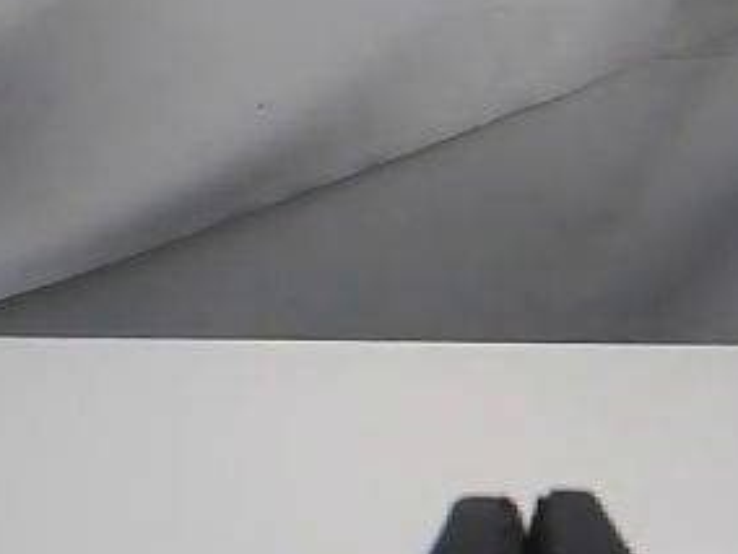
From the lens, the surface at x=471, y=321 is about 94 centimetres away.
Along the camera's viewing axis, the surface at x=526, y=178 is 91 centimetres out.
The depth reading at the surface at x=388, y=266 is 91 centimetres.
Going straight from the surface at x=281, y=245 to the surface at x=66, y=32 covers 19 centimetres.
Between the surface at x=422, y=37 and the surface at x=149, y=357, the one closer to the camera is the surface at x=149, y=357.
